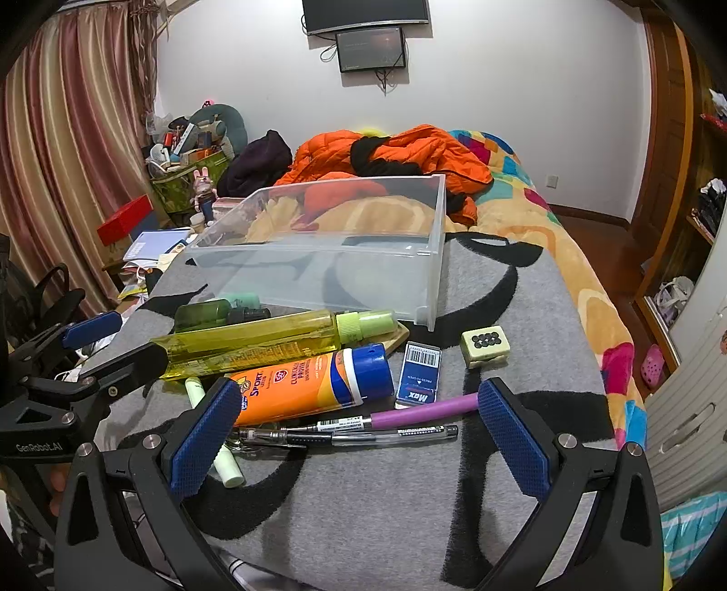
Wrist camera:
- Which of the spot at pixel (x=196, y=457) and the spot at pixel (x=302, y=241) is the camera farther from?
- The spot at pixel (x=302, y=241).
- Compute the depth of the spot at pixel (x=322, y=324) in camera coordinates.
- 20.8 cm.
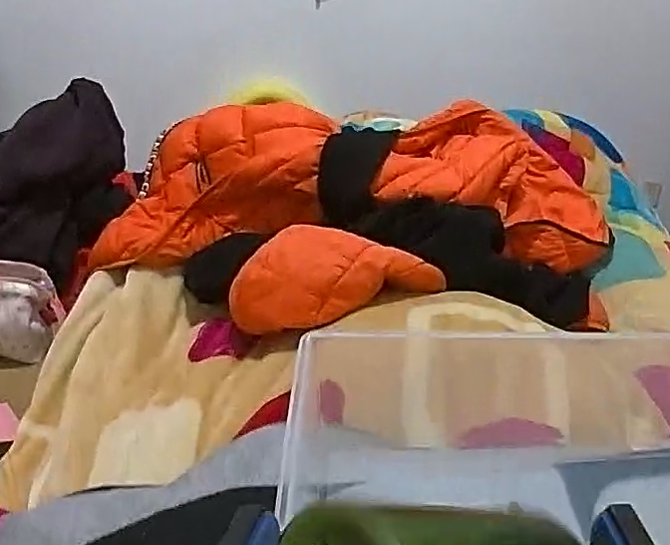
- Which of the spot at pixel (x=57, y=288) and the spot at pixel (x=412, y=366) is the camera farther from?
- The spot at pixel (x=57, y=288).
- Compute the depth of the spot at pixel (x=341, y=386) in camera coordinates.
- 29.7 cm.
